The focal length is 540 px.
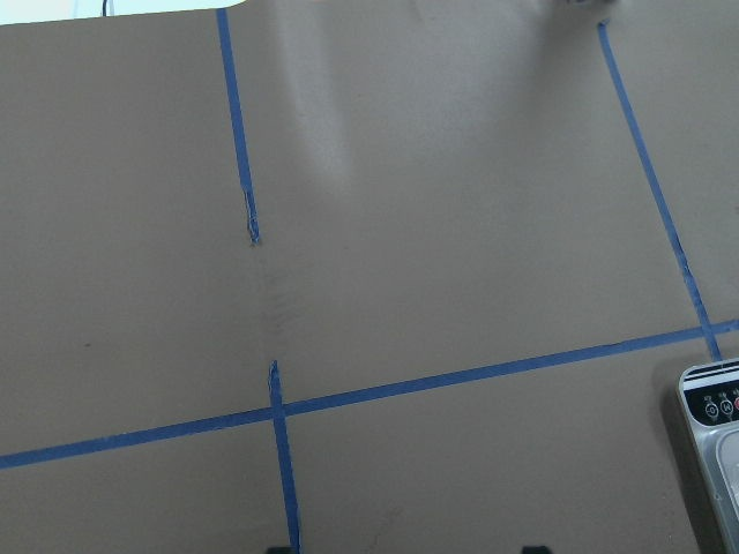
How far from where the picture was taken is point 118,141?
494mm

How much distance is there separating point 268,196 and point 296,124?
80 mm

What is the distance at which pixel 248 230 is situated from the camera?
0.483 m

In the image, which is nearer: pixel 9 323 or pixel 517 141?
pixel 9 323

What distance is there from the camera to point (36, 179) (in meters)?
0.476

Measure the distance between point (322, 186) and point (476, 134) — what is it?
6.45 inches

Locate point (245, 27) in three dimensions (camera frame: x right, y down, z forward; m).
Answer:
(-0.126, -0.256, 0.542)

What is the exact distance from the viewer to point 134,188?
48.3cm

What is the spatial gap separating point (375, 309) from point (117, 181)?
0.852ft

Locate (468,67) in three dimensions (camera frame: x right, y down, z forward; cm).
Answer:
(10.1, -22.0, 55.5)

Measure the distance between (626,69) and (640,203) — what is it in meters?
0.156

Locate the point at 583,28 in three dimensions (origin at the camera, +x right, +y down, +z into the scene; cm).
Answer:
(23.2, -27.4, 58.3)

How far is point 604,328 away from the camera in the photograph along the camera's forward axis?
49.2 cm

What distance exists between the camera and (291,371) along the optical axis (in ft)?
1.487

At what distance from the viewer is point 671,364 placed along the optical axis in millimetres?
489

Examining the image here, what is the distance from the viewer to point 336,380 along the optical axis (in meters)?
0.455

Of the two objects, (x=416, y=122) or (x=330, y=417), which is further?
(x=416, y=122)

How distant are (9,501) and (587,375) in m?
0.479

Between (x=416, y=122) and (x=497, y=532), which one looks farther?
(x=416, y=122)

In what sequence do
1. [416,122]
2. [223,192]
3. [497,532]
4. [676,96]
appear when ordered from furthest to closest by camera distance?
[676,96], [416,122], [223,192], [497,532]

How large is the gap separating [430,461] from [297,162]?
29.3cm

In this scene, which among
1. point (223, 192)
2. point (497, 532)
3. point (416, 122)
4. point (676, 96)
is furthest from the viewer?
point (676, 96)

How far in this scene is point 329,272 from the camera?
0.480 metres
